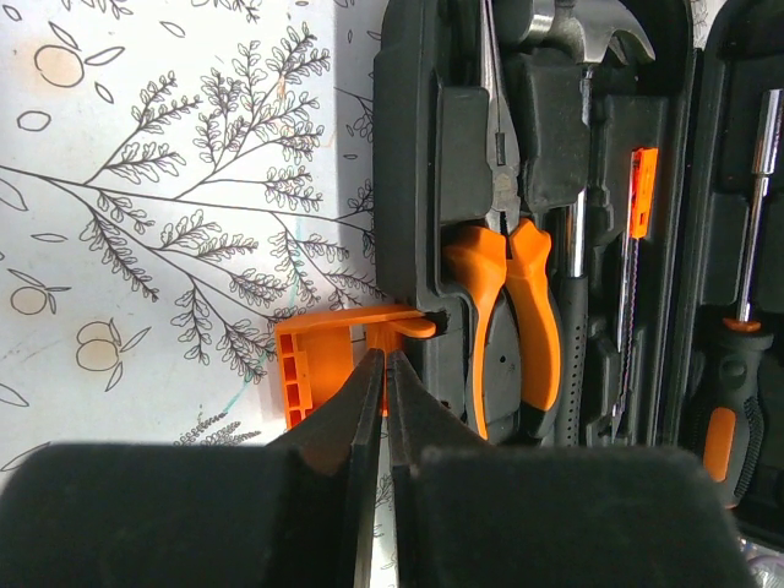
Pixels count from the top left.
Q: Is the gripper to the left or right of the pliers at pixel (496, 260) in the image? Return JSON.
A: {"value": "left"}
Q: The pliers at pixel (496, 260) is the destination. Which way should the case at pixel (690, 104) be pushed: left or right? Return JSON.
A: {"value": "left"}
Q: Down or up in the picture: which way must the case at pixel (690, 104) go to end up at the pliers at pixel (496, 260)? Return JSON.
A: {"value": "down"}
